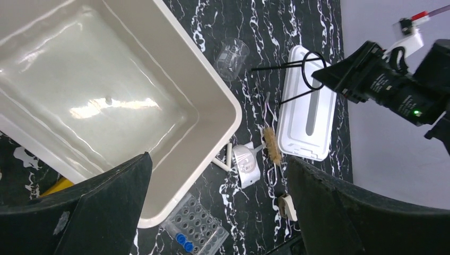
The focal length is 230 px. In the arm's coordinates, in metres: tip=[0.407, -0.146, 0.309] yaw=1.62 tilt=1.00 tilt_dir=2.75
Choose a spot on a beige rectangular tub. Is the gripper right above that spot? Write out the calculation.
Beige rectangular tub: pixel (114, 92)
Where the gripper would land: (125, 139)
Error right in the picture ≈ -0.017 m
Error up in the picture ≈ 0.077 m
Picture right, in the arm's axes = (cos(yaw), sin(yaw)) = (cos(1.62), sin(1.62)) = (-0.049, 0.999)
Picture up, in the arm's axes = (-sin(yaw), cos(yaw)) = (-0.999, -0.049)
Move = error right × picture right + error up × picture up = -0.017 × (-0.049, 0.999) + 0.077 × (-0.999, -0.049) = (-0.076, -0.021) m
New position = tip + move = (0.407, -0.146) + (-0.076, -0.021) = (0.331, -0.167) m
Distance to move = √((-0.076)² + (-0.021)²) = 0.079 m
Lined up (within 0.02 m)? 0.079 ≥ 0.02, so no
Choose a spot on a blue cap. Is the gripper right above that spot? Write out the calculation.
Blue cap: pixel (188, 245)
Where the gripper would land: (125, 139)
Error right in the picture ≈ 0.080 m
Error up in the picture ≈ -0.171 m
Picture right, in the arm's axes = (cos(yaw), sin(yaw)) = (cos(1.62), sin(1.62)) = (-0.049, 0.999)
Picture up, in the arm's axes = (-sin(yaw), cos(yaw)) = (-0.999, -0.049)
Move = error right × picture right + error up × picture up = 0.080 × (-0.049, 0.999) + (-0.171) × (-0.999, -0.049) = (0.167, 0.088) m
New position = tip + move = (0.407, -0.146) + (0.167, 0.088) = (0.574, -0.058) m
Distance to move = √(0.167² + 0.088²) = 0.189 m
Lined up (within 0.02 m)? 0.189 ≥ 0.02, so no
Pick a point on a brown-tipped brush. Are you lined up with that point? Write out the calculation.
Brown-tipped brush: pixel (275, 156)
Where the gripper would land: (125, 139)
Error right in the picture ≈ 0.341 m
Error up in the picture ≈ -0.051 m
Picture right, in the arm's axes = (cos(yaw), sin(yaw)) = (cos(1.62), sin(1.62)) = (-0.049, 0.999)
Picture up, in the arm's axes = (-sin(yaw), cos(yaw)) = (-0.999, -0.049)
Move = error right × picture right + error up × picture up = 0.341 × (-0.049, 0.999) + (-0.051) × (-0.999, -0.049) = (0.034, 0.343) m
New position = tip + move = (0.407, -0.146) + (0.034, 0.343) = (0.441, 0.197) m
Distance to move = √(0.034² + 0.343²) = 0.345 m
Lined up (within 0.02 m)? 0.345 ≥ 0.02, so no
